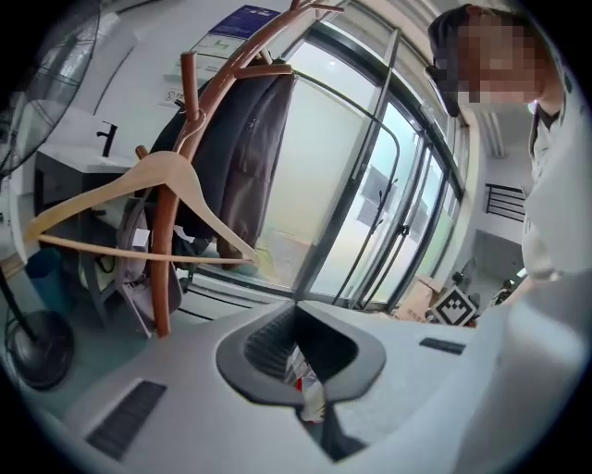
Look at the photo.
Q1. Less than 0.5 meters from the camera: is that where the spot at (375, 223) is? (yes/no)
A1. no

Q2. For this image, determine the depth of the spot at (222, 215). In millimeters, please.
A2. 325 millimeters.

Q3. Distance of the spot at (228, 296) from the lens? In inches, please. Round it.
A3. I'd estimate 40 inches.

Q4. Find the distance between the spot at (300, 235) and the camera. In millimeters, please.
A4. Roughly 1160 millimeters from the viewpoint.

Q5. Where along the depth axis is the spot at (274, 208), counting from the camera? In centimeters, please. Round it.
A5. About 105 centimeters from the camera.

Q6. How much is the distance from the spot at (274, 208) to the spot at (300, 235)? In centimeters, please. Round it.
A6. Roughly 31 centimeters in a straight line.

